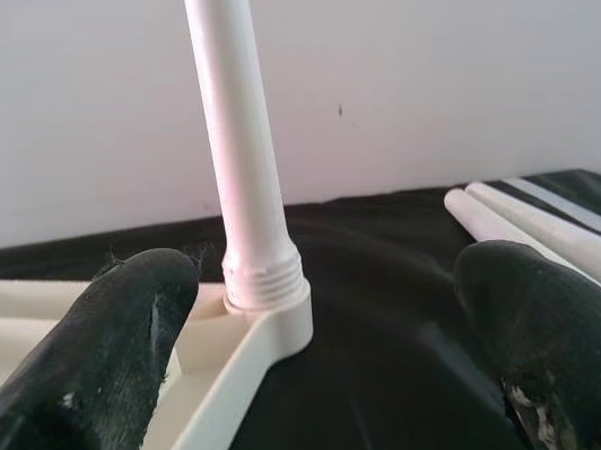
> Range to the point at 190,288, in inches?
3.7 in
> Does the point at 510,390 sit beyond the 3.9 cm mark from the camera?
yep
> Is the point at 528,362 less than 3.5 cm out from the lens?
nope
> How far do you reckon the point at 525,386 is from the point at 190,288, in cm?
6.4 cm
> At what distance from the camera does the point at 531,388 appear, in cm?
7.3 cm
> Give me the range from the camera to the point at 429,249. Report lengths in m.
0.398 m
